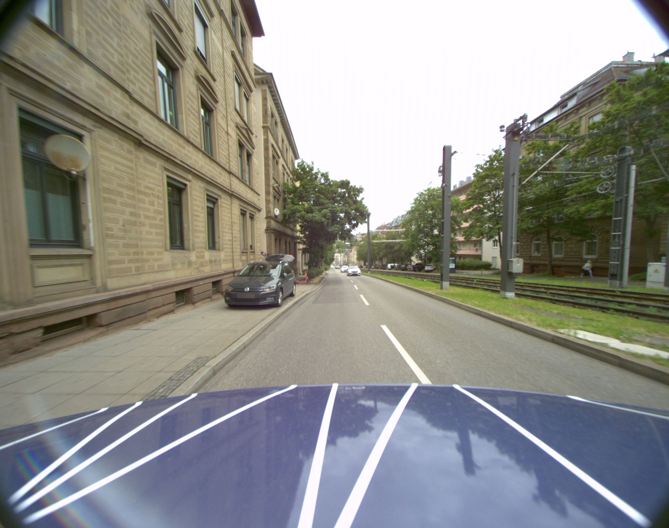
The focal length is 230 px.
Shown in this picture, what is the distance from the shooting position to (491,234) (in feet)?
83.7

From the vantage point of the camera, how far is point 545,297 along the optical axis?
10148mm

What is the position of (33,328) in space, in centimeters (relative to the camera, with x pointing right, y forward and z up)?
(-457, 356, -94)

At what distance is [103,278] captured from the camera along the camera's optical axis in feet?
15.6

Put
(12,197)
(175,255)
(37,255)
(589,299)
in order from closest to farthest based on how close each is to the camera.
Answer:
(12,197) < (37,255) < (175,255) < (589,299)

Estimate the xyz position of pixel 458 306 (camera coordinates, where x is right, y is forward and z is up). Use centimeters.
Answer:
(420, 806, -139)

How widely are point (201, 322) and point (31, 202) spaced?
3.94 m

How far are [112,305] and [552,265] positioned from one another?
1186 inches

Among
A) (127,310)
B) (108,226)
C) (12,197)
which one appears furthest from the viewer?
(127,310)

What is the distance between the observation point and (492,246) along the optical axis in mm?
39372

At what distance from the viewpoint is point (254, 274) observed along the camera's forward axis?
31.3 ft

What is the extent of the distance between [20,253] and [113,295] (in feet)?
5.42

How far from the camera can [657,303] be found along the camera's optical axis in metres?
8.66

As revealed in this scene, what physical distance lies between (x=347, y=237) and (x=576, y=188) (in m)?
17.1

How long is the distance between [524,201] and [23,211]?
28156 millimetres

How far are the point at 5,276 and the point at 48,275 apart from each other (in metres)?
0.61

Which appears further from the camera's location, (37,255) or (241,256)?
(241,256)

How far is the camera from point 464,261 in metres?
43.8

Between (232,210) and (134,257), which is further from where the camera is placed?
(232,210)

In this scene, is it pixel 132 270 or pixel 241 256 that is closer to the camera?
pixel 132 270

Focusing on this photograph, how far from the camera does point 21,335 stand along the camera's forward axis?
3.46 meters

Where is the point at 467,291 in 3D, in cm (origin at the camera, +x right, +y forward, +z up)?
(715, 1275, -135)

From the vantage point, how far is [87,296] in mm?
4466
